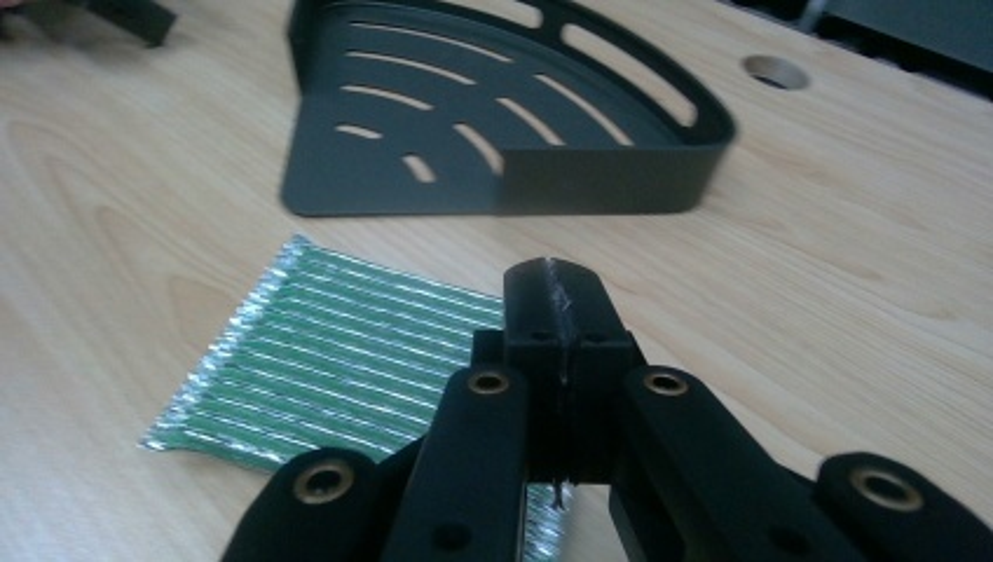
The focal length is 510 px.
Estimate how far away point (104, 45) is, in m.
0.312
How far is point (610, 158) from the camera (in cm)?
22.7
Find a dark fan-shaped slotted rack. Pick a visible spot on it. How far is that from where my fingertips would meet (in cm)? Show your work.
Where the fingertips would meet: pixel (535, 310), depth ≈ 11.2 cm
Dark fan-shaped slotted rack: pixel (467, 118), depth ≈ 29.6 cm
Ahead = object depth - fingertip depth = 29.6 - 11.2 = 18.4 cm
Right of the fingertips ≈ -2.5 cm
Down from the fingertips ≈ -10.1 cm
Straight-line distance = √(ahead² + right² + down²) = √(18.4² + (-2.5)² + (-10.1)²) = 21.1 cm
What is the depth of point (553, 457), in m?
0.083
